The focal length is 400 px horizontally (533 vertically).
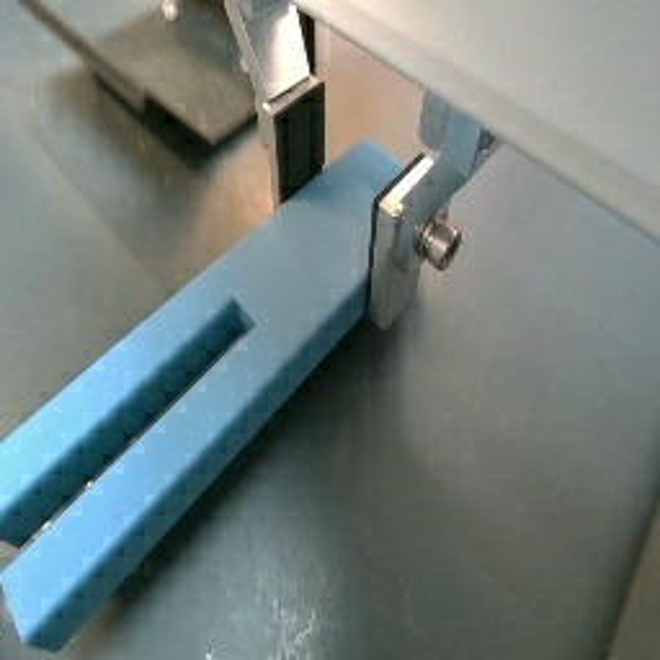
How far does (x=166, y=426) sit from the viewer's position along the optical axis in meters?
0.114

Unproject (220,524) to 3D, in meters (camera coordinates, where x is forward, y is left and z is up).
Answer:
(0.122, 0.031, -0.045)

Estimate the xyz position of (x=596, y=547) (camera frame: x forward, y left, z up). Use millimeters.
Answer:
(117, -81, -48)

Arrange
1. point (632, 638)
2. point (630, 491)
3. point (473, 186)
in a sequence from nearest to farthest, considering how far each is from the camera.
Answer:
point (632, 638) → point (630, 491) → point (473, 186)

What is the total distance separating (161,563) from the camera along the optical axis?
11.7 centimetres

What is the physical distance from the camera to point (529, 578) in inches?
4.49

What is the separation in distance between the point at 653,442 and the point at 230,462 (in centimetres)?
14.0

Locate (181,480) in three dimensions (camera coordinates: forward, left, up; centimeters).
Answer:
(10.9, 3.8, -3.1)

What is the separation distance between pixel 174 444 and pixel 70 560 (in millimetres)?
31

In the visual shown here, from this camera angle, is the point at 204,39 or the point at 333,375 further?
the point at 204,39

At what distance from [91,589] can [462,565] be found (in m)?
0.100

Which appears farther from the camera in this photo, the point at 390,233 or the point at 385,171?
the point at 385,171

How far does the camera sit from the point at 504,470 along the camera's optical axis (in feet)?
0.422

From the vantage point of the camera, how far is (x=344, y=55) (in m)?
0.249

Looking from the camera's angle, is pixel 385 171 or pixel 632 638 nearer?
pixel 632 638

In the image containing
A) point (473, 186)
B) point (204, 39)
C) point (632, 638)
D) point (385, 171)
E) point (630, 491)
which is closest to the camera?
point (632, 638)

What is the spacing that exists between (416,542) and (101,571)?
8.5cm

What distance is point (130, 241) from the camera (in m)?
0.178

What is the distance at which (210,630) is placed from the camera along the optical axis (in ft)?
0.359

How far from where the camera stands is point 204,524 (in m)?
0.122

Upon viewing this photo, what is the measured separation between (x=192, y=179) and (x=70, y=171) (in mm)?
63

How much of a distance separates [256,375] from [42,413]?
6.1cm

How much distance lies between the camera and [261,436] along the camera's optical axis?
13.5 centimetres
